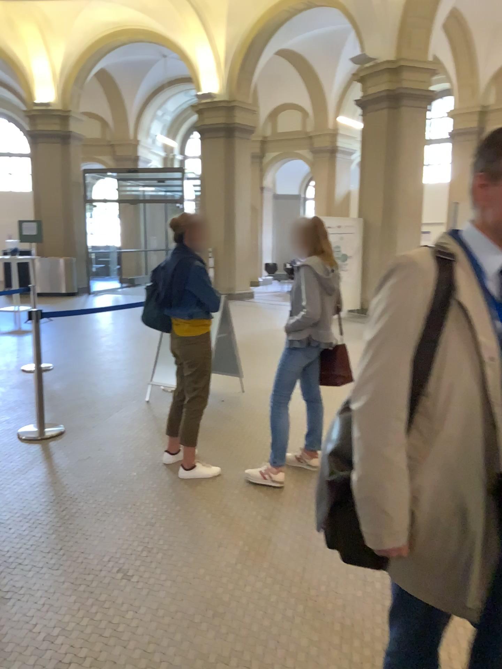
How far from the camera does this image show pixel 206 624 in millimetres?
2191

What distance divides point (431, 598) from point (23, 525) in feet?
7.76

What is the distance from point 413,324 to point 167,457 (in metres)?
2.93

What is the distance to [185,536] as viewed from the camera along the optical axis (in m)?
2.85

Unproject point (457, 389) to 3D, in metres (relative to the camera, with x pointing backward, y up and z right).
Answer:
(-1.18, -0.12, 0.43)

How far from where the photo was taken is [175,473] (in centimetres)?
358

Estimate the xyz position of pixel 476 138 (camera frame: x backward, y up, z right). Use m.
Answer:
(-1.25, 0.43, 0.50)

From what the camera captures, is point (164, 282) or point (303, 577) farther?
point (164, 282)

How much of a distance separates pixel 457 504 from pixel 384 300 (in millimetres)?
464

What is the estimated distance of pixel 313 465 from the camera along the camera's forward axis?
368 centimetres

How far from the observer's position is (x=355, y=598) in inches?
93.7

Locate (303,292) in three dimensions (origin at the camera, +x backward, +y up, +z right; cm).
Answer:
(-329, 23, 30)

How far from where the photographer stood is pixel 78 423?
14.8 ft

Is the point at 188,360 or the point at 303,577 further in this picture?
the point at 188,360

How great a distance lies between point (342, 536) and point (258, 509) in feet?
6.01

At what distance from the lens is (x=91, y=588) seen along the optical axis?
2424 mm

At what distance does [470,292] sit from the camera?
3.95ft

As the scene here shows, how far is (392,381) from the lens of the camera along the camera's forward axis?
1.17 m

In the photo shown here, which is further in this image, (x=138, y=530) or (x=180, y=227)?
(x=180, y=227)

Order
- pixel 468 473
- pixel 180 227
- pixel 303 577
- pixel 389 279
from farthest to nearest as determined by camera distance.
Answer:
pixel 180 227 > pixel 303 577 > pixel 389 279 > pixel 468 473

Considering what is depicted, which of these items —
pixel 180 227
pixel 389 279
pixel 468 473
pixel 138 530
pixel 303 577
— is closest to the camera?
pixel 468 473

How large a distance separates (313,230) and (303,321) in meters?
0.55

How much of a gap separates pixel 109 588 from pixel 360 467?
171 cm
